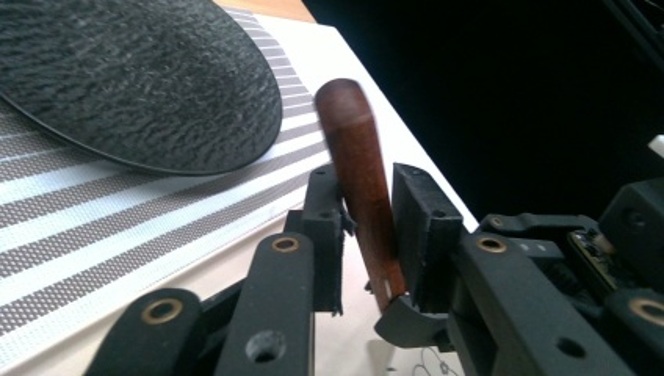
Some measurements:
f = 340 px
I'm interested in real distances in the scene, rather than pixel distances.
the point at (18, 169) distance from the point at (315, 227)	18.1 centimetres
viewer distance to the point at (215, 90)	27.6 centimetres
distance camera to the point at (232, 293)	6.9 centimetres
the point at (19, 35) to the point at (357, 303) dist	27.5 centimetres
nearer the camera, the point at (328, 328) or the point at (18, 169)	the point at (18, 169)
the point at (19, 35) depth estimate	19.0 centimetres
